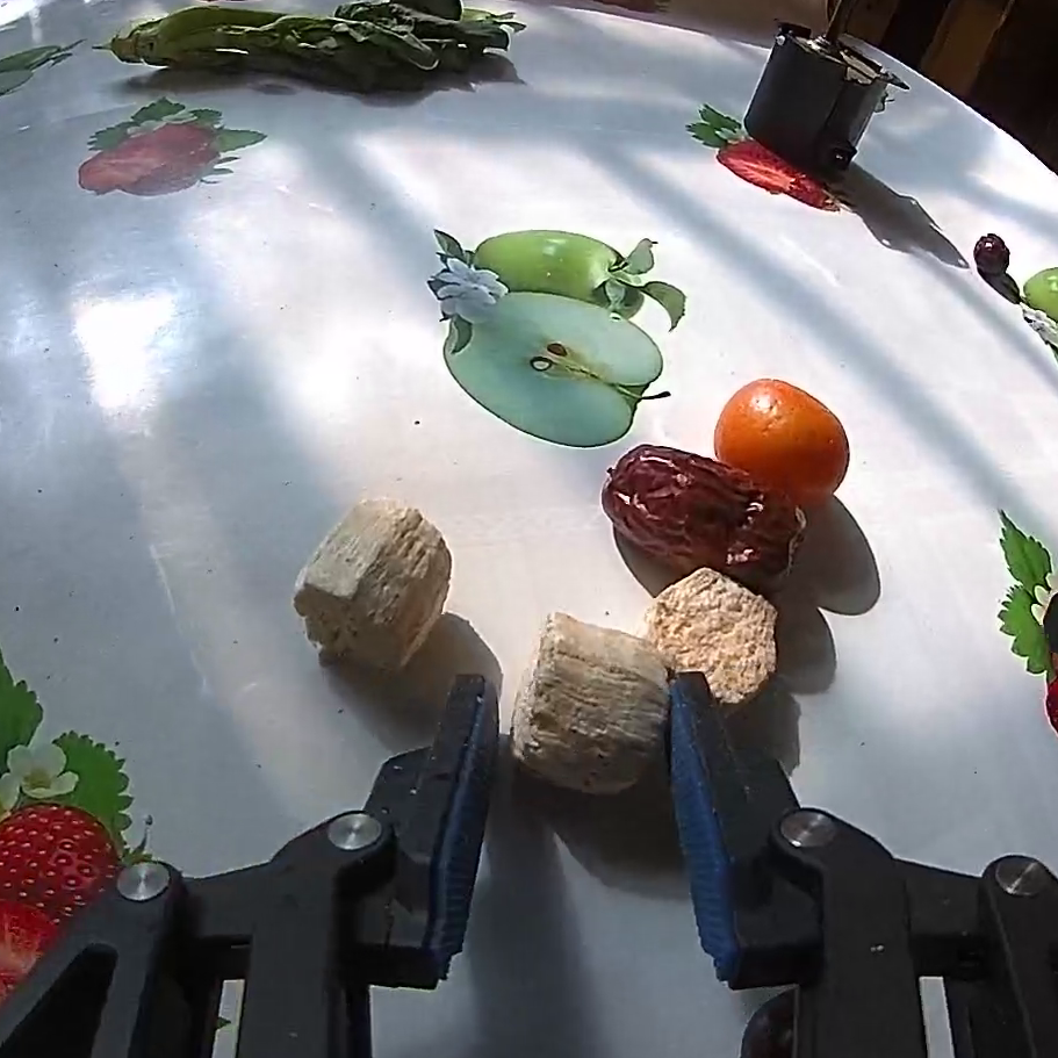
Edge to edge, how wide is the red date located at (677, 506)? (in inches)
0.9
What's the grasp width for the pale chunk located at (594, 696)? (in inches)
0.9
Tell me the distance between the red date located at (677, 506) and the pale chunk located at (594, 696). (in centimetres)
4.8
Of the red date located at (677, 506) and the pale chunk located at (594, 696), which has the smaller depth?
pale chunk
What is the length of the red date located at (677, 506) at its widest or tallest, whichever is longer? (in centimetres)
4.2
